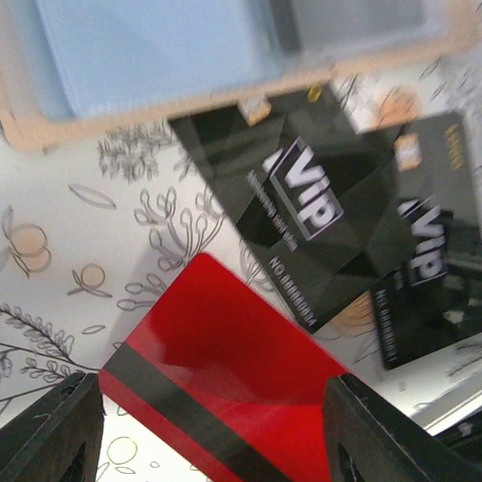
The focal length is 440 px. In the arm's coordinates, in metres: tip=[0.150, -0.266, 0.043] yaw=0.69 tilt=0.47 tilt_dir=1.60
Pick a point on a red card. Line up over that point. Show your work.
Red card: pixel (220, 341)
Spot straight below the gripper: (182, 352)
Gap right in the image ≈ 0.011 m
Gap up in the image ≈ 0.002 m
Image right, in the arm's axes = (cos(yaw), sin(yaw)) = (cos(0.69), sin(0.69)) = (0.771, 0.637)
Image up, in the arm's axes = (-sin(yaw), cos(yaw)) = (-0.637, 0.771)
Move = gap right * image right + gap up * image up = 0.011 * (0.771, 0.637) + 0.002 * (-0.637, 0.771) = (0.007, 0.009) m
New position = tip + move = (0.150, -0.266) + (0.007, 0.009) = (0.157, -0.257) m
Length of the move = sqrt(0.007^2 + 0.009^2) = 0.011 m
Already lined up (within 0.02 m)? 0.011 < 0.02, so yes
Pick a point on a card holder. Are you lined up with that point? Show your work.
Card holder: pixel (20, 136)
Spot straight below the gripper: (182, 352)
Gap right in the image ≈ -0.042 m
Gap up in the image ≈ 0.062 m
Image right, in the arm's axes = (cos(yaw), sin(yaw)) = (cos(0.69), sin(0.69)) = (0.771, 0.637)
Image up, in the arm's axes = (-sin(yaw), cos(yaw)) = (-0.637, 0.771)
Move = gap right * image right + gap up * image up = -0.042 * (0.771, 0.637) + 0.062 * (-0.637, 0.771) = (-0.072, 0.021) m
New position = tip + move = (0.150, -0.266) + (-0.072, 0.021) = (0.078, -0.245) m
Length of the move = sqrt((-0.072)^2 + 0.021^2) = 0.075 m
Lined up (within 0.02 m)? 0.075 >= 0.02, so no
